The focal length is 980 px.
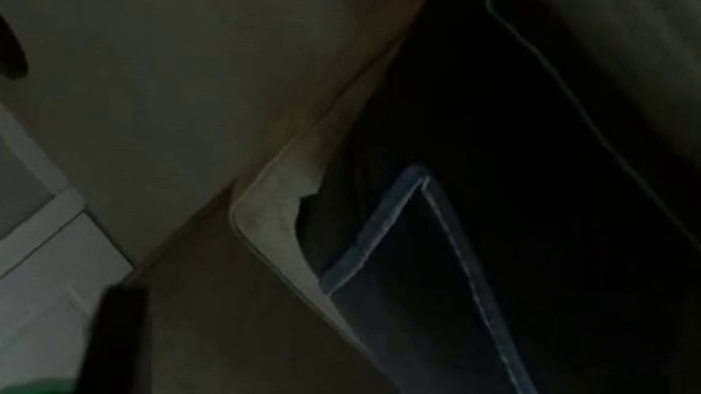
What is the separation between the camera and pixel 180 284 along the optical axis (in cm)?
137.0

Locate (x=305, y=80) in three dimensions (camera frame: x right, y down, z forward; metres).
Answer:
(-0.087, -0.220, 1.854)

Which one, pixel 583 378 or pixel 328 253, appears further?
pixel 328 253

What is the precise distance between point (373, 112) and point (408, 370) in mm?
305

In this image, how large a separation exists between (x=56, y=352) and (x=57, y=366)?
0.183ft

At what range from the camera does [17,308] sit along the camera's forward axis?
353.0 centimetres

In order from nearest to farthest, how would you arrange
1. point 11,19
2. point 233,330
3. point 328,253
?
point 328,253
point 233,330
point 11,19

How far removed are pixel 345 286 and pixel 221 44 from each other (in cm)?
114.2

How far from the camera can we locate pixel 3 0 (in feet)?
8.83

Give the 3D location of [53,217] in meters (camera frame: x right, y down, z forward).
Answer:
(-1.128, 0.078, 3.613)

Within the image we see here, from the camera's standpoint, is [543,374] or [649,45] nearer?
[649,45]

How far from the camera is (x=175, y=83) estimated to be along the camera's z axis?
2.26m

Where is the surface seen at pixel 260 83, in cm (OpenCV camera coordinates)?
(-18.4, -23.0, 197.5)

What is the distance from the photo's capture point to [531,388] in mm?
872

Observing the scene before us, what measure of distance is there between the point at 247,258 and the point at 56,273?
7.855ft

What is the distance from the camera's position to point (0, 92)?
3.43 meters

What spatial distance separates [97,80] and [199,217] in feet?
4.32

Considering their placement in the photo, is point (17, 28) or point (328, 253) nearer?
point (328, 253)

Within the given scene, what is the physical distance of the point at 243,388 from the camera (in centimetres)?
140.2

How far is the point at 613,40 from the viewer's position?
0.69 m

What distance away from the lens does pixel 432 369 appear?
0.95 metres

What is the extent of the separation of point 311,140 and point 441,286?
0.30 metres

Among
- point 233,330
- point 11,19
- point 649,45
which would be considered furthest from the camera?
point 11,19
